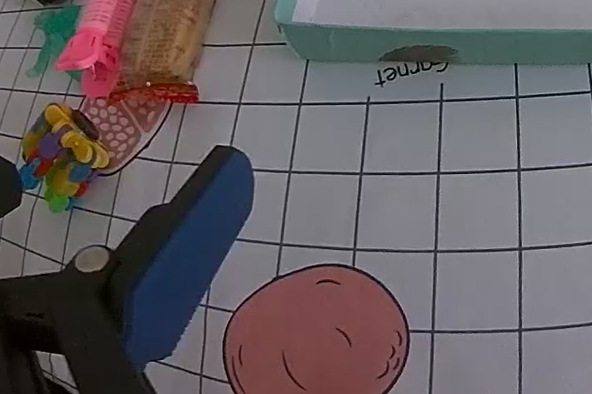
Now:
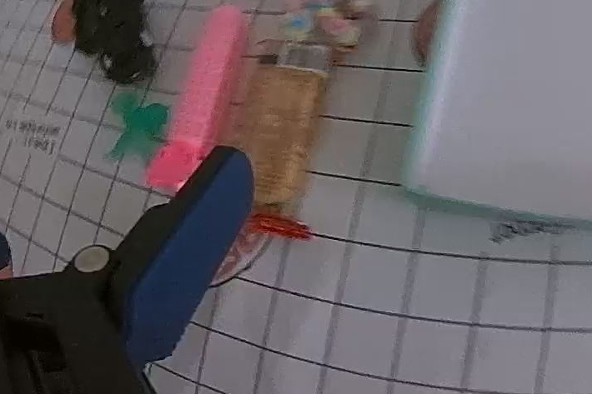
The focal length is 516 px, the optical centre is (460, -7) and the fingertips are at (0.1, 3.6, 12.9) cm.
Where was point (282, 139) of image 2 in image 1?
[174, 7]
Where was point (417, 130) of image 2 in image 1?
out of view
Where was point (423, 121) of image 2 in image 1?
out of view
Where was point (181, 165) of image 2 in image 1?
[87, 49]
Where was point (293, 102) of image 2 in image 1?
out of view
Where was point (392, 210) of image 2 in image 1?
[279, 68]
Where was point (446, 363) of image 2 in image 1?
[336, 220]
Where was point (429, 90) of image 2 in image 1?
out of view
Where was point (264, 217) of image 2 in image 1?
[158, 86]
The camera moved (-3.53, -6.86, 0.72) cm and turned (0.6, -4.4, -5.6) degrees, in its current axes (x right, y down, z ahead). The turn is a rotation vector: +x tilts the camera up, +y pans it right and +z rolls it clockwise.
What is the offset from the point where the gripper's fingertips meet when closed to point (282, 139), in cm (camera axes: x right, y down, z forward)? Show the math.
Same point in image 1: (174, 7)
Lens distortion: too large to triangulate
Estimated depth ≈ 21.1 cm
Right of the camera ≈ -7.8 cm
Down from the camera ≈ 6.4 cm
Offset = (right, down, depth) - fingertips = (-7.8, 6.4, 21.1) - (0.1, 3.6, 12.9) = (-7.9, 2.8, 8.2) cm
Is that point where the fingertips would close? no
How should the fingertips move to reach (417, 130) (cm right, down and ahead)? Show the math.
Same point in image 1: out of view, so can't triangulate
Estimated depth ≈ 22.2 cm
Right of the camera = (x - centre x) · depth / focal length = (417 - 460) · 22.2 / 516 = -1.9 cm
Down from the camera = (y - centre y) · depth / focal length = (130 - (-7)) · 22.2 / 516 = 5.9 cm
Offset = (right, down, depth) - fingertips = (-1.9, 5.9, 22.2) - (0.1, 3.6, 12.9) = (-2.0, 2.3, 9.3) cm
Is that point where the fingertips would close? no
